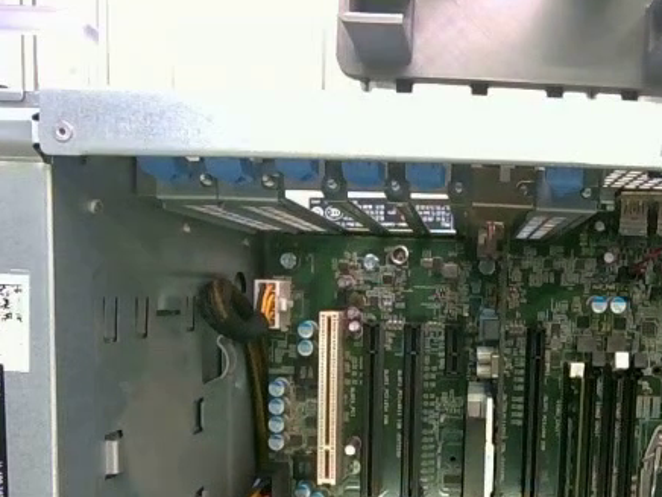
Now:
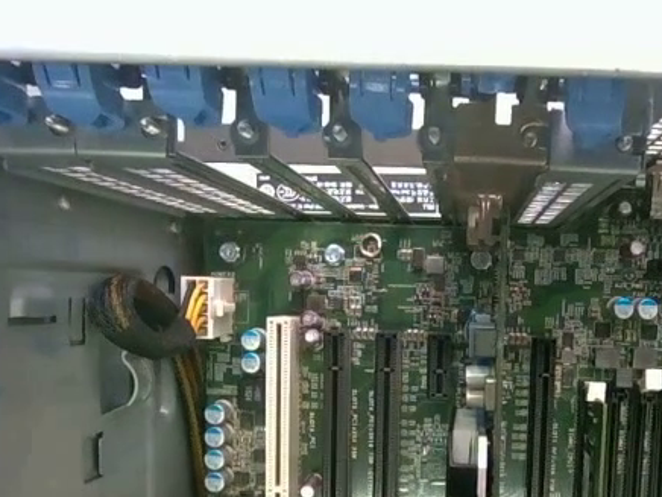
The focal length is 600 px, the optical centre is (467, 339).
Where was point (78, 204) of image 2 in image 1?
[194, 228]
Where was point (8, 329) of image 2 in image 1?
[156, 318]
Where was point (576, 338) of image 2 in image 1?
[562, 328]
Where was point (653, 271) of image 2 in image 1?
[623, 275]
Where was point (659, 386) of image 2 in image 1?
[626, 366]
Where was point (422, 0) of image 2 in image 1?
[458, 123]
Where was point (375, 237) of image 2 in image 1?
[403, 249]
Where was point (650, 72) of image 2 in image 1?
[590, 164]
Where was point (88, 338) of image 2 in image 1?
[196, 326]
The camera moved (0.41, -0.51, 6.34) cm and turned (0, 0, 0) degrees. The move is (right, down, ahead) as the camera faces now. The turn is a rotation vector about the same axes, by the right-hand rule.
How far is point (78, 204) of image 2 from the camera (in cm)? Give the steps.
In image 1: (194, 228)
Lens distortion: small
Corrected for the turn = (194, 228) rotated by (0, 0, 0) degrees = (194, 228)
Disparity in x = 194 - 78 = 116 px
Pixels from centre = 194 - 467 = -273 px
Depth = (focal length * move right - pixels from centre * move ahead) / disparity = (600 * 0.41 - (-273) * 6.34) / 116 = (246 - (-1730.82)) / 116 = 1976.82 / 116 = 17.0 cm
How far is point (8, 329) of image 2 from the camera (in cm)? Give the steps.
In image 1: (156, 318)
Lens distortion: too large to triangulate
Depth by eye ~ 14.8 cm
